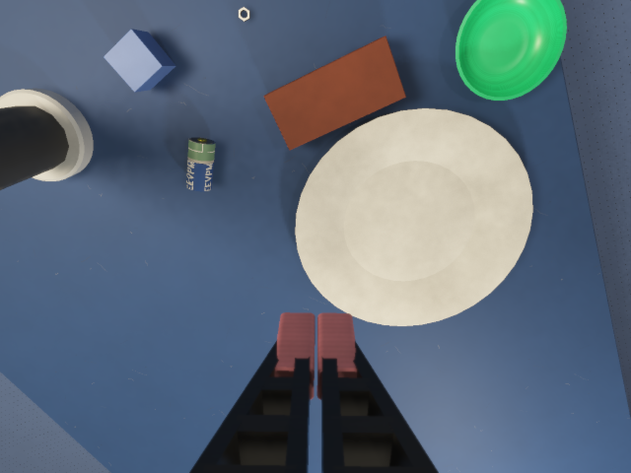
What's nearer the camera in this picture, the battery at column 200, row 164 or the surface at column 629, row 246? I'd say the battery at column 200, row 164.
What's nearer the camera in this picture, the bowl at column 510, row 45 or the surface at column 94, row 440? I'd say the bowl at column 510, row 45.
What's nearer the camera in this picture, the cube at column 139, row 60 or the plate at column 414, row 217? I'd say the cube.
